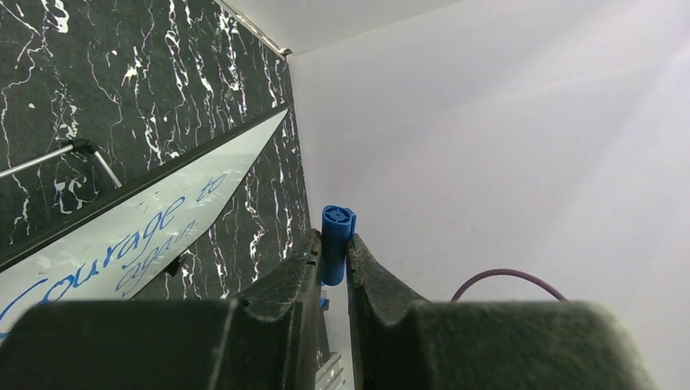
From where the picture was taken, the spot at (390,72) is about 81.4 cm away.
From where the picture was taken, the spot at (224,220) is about 53.1 cm away.
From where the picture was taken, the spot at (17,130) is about 29.5 cm away.
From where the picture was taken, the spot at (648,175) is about 63.3 cm away.
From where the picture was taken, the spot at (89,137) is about 35.3 cm away.
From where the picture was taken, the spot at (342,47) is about 85.9 cm away.
